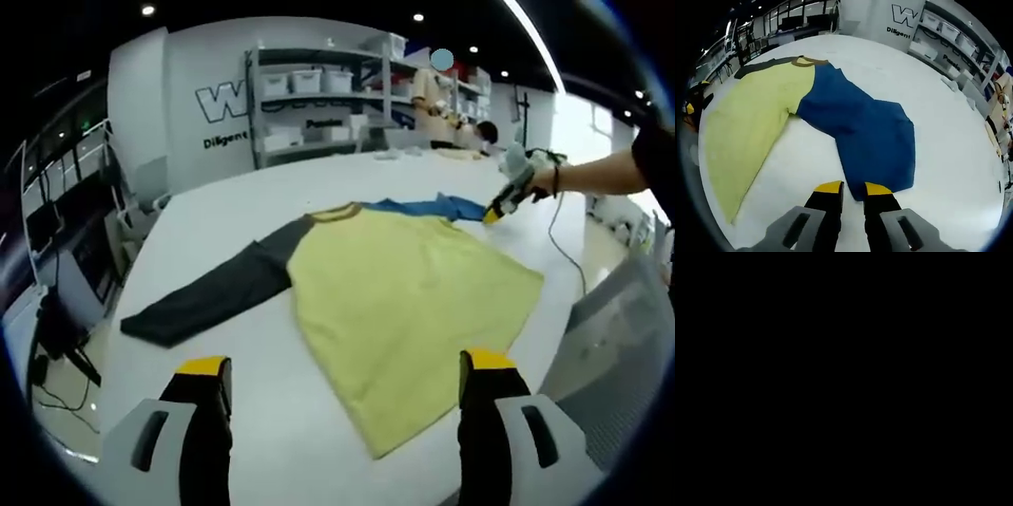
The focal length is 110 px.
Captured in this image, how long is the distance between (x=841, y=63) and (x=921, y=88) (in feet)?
0.881

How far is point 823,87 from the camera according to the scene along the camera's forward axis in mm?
205

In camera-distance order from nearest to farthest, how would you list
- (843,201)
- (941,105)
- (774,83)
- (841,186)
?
1. (841,186)
2. (843,201)
3. (774,83)
4. (941,105)

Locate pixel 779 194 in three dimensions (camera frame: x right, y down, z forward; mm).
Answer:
(-88, 78, 99)

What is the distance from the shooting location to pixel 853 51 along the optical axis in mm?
394

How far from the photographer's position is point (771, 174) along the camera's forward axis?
4.36 inches

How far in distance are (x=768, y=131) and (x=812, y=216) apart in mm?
151

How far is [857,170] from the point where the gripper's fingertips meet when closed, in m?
0.009

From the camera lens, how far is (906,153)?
0.142m

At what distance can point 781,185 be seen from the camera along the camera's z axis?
0.349 ft

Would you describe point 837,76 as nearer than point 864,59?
Yes

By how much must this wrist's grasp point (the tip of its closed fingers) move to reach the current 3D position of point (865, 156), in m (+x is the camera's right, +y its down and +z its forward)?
(0.007, -0.024, 0.011)

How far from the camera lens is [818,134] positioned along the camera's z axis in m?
0.155

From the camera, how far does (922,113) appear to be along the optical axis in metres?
0.217

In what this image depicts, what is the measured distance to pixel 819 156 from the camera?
13.7 centimetres

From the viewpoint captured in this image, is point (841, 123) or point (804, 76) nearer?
point (841, 123)

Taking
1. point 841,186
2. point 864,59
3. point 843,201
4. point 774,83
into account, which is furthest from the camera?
point 864,59

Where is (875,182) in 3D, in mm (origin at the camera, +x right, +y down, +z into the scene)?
(30, 62, 122)

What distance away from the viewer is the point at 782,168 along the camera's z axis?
119mm

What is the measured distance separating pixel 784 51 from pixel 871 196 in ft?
2.181

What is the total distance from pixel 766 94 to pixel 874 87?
0.818 ft

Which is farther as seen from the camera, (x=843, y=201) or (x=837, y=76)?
(x=837, y=76)

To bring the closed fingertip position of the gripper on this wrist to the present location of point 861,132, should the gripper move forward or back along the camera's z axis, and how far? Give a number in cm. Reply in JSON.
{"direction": "forward", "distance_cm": 2.6}

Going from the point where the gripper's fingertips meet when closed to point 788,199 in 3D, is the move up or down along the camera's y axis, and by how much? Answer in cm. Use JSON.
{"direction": "down", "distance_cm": 2.7}

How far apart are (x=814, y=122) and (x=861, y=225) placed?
6.09 inches

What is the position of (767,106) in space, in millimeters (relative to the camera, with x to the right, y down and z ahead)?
(-162, -49, 167)

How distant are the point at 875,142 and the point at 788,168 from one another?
122 mm
